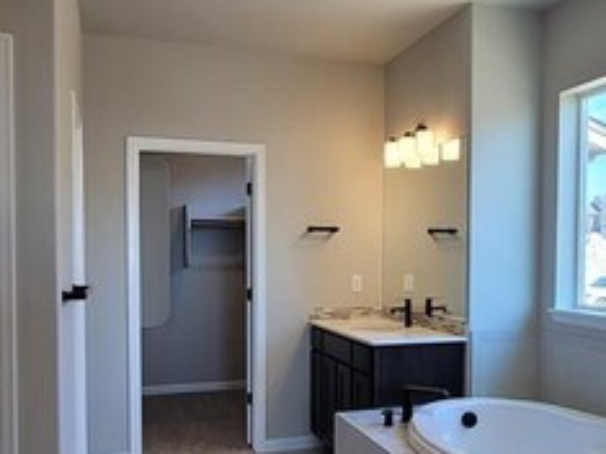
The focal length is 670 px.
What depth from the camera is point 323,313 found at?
4679mm

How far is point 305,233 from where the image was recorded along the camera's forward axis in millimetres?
4658

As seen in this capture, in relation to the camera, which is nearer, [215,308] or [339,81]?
[339,81]

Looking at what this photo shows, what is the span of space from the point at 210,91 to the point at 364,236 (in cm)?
144

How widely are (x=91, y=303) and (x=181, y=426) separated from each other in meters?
1.44

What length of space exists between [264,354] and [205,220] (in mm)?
2350

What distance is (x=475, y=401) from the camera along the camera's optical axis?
336cm

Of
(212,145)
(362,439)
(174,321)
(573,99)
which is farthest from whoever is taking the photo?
(174,321)

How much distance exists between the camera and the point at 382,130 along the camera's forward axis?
4892 millimetres

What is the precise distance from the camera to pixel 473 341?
370cm

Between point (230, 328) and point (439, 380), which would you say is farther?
point (230, 328)

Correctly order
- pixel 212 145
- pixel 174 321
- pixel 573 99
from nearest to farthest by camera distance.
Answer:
pixel 573 99 < pixel 212 145 < pixel 174 321

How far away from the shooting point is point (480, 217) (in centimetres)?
374

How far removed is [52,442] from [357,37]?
3.05m

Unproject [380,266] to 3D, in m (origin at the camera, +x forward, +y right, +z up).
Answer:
(4.84, 0.57, -0.30)

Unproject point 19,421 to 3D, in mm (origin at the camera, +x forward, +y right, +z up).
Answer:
(2314, -961, -672)

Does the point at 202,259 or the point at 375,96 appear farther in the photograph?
the point at 202,259

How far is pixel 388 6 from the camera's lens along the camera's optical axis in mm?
3836

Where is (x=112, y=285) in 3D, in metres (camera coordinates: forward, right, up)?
(4.34, -1.20, -0.38)

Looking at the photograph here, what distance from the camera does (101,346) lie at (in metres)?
4.27

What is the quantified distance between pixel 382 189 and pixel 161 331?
2.88 metres

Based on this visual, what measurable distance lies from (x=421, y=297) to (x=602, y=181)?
1311 millimetres

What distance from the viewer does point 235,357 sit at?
22.0 feet
